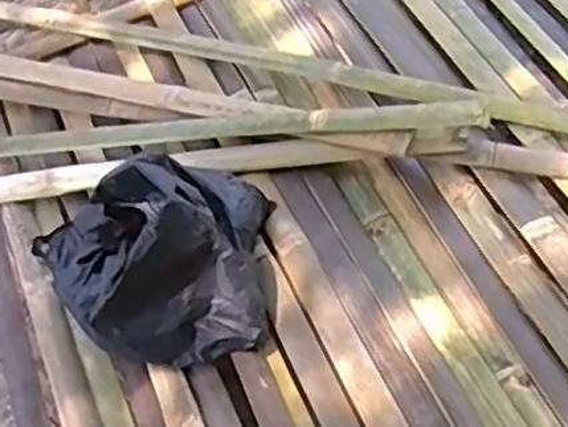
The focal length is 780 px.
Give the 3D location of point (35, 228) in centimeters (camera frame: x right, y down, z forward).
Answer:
(-24.9, 1.5, 78.5)

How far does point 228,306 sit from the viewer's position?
651 millimetres

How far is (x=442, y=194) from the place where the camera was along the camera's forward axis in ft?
2.391

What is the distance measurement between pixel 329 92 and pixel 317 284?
24.7 centimetres

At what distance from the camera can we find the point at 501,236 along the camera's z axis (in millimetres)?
691

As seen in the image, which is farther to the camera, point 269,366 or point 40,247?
point 40,247

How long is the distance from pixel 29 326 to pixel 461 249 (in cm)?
40.3

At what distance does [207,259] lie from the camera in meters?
0.638

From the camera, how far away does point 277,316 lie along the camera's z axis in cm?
67.1

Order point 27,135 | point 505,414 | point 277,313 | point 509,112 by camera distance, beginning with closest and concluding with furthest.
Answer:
1. point 505,414
2. point 277,313
3. point 509,112
4. point 27,135

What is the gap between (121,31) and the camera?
36.56 inches

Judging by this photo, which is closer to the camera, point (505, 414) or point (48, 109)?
point (505, 414)

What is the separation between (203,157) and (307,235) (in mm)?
144

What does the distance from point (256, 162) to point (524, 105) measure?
0.883 feet

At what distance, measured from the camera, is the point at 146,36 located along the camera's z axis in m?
0.919

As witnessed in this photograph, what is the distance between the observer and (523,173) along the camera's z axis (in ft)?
2.377

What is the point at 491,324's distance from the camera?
0.653 meters

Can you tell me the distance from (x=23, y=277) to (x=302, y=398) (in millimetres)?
301

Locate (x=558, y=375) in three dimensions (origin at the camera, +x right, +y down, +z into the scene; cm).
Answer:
(21.9, 13.0, 62.0)

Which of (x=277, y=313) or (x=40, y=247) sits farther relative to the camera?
(x=40, y=247)

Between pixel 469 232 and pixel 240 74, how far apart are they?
1.034 feet

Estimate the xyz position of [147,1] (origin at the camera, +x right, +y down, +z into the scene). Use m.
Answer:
(-0.165, -0.256, 0.946)

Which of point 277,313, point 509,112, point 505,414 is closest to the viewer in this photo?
point 505,414
